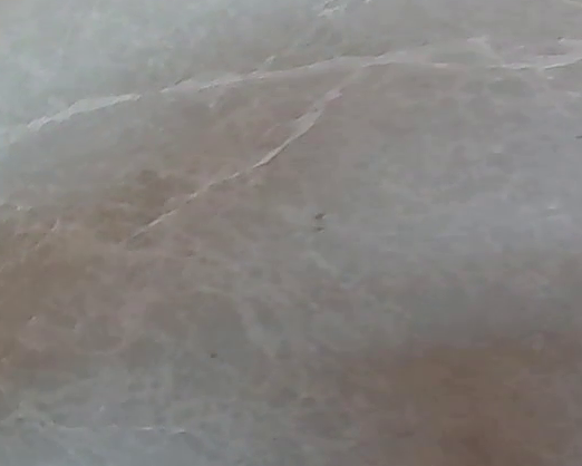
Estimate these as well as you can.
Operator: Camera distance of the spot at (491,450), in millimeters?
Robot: 200 millimeters.
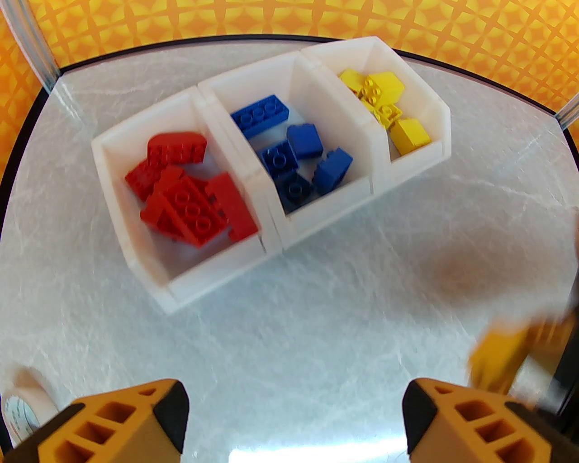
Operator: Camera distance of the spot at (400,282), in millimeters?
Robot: 306 millimeters.
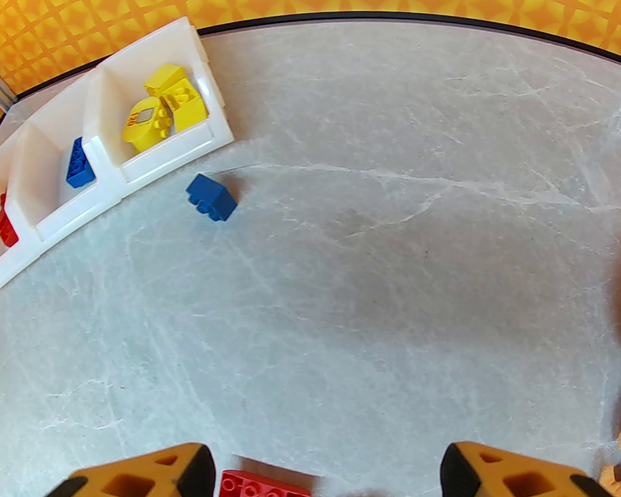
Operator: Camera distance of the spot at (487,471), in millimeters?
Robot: 68 millimeters.
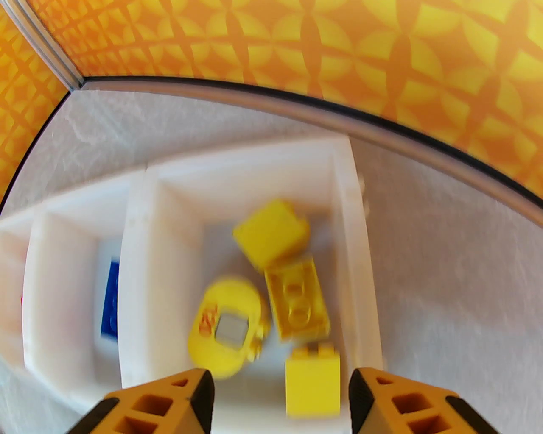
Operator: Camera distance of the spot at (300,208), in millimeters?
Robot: 197 millimeters.
